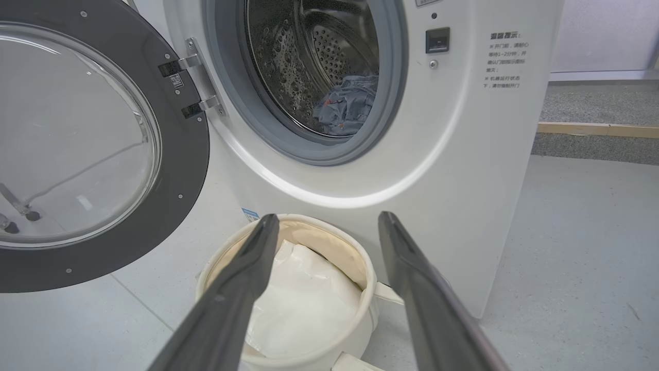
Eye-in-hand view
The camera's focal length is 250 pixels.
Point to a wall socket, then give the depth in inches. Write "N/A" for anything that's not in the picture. N/A
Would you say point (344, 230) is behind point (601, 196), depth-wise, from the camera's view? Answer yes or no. no
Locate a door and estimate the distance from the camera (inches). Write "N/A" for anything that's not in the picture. (179, 154), 18.9 in
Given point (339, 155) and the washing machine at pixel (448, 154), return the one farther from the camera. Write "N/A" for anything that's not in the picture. point (339, 155)
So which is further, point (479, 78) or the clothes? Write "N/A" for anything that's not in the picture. the clothes
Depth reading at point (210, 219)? 38.2 in
